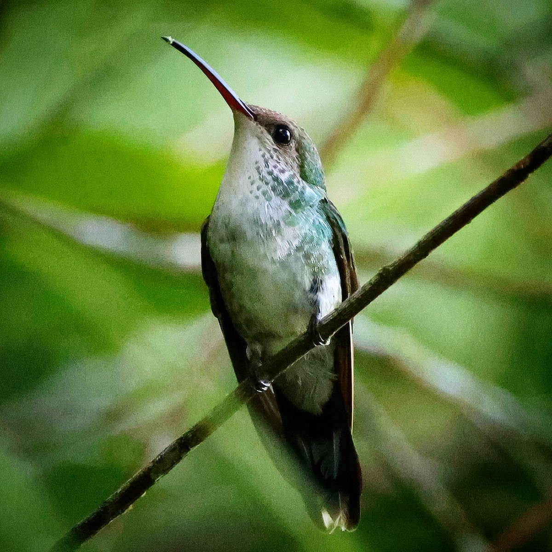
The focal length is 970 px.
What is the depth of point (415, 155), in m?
0.180
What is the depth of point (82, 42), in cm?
16.9
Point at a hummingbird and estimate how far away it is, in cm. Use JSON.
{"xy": [284, 301], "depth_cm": 15.5}
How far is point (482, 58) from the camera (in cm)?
17.8
